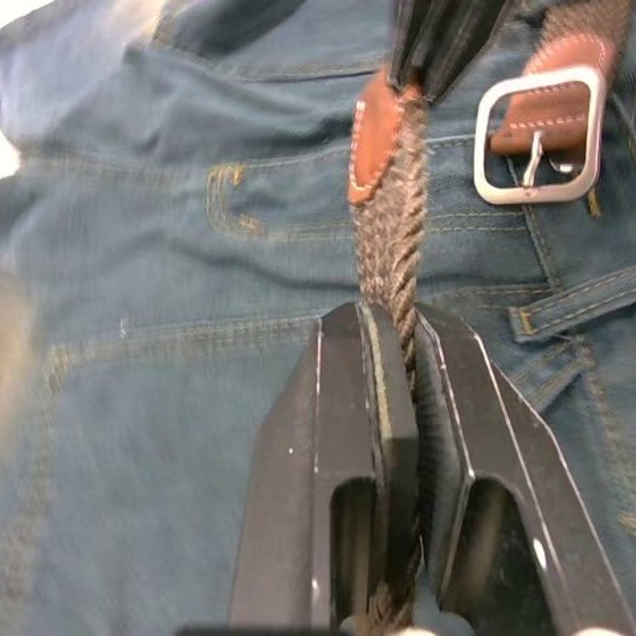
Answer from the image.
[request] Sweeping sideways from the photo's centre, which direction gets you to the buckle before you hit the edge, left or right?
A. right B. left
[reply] A
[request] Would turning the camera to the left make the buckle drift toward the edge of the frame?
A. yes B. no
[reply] A
